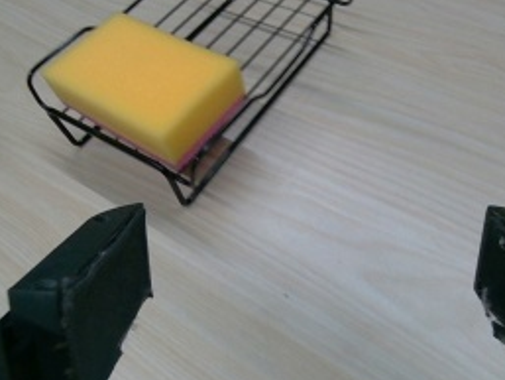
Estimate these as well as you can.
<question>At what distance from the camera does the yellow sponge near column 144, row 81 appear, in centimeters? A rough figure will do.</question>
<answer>25 centimeters or so.</answer>
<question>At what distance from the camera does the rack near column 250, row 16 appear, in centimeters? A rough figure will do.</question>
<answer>37 centimeters or so.</answer>
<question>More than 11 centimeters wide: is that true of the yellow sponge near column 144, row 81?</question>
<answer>no</answer>
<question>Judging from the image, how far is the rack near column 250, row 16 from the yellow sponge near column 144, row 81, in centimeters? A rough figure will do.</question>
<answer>roughly 17 centimeters</answer>
